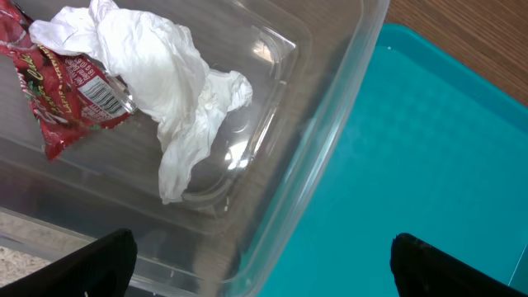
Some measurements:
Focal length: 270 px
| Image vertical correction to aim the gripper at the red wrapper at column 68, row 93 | up |
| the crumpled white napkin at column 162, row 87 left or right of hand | left |
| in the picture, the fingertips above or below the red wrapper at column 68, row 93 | below |
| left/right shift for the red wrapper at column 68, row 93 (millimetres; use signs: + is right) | -123 |
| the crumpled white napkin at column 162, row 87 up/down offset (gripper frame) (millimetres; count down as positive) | -35 |
